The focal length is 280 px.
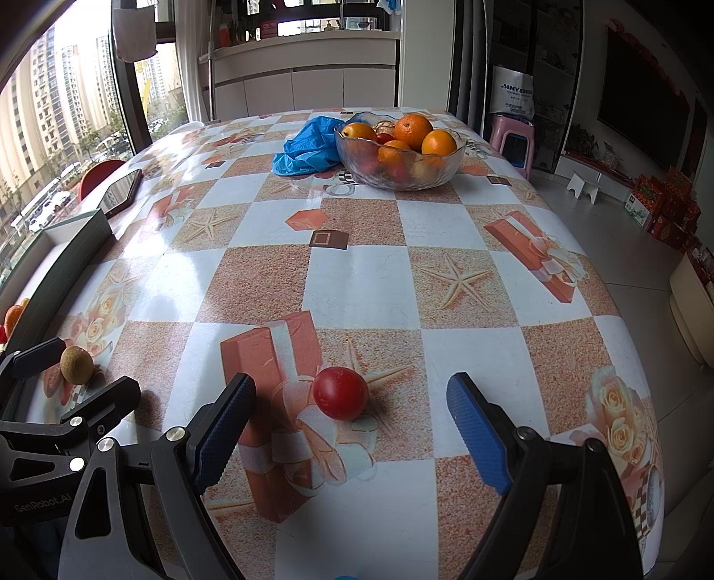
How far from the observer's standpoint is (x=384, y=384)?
12.0cm

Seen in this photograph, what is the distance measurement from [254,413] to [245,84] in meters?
1.724

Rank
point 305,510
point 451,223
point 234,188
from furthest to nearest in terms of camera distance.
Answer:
point 234,188 → point 451,223 → point 305,510

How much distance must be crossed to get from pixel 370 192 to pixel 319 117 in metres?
0.127

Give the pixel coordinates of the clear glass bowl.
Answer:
[400, 154]

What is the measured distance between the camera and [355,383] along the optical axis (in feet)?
0.336

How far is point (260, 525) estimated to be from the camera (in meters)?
0.079

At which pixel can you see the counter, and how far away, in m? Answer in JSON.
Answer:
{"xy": [357, 277], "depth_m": 0.162}

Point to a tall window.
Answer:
(54, 112)

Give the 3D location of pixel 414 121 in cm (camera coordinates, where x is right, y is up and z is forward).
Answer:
(6.1, 17.4, 21.3)

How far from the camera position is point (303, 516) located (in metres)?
0.083

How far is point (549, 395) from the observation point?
0.109 m

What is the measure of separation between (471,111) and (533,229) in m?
1.429

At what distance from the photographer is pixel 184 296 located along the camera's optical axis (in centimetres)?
15.4

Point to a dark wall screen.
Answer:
(643, 116)

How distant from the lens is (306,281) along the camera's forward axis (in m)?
0.160

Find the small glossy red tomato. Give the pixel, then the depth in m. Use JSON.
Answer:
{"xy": [340, 393], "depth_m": 0.100}

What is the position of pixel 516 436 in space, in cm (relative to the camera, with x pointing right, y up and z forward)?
(5.1, -4.0, 6.6)

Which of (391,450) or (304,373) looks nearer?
(391,450)

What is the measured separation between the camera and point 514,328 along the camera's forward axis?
13.6 cm

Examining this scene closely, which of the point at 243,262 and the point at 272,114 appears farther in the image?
the point at 272,114

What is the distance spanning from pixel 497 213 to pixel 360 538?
9.78 inches
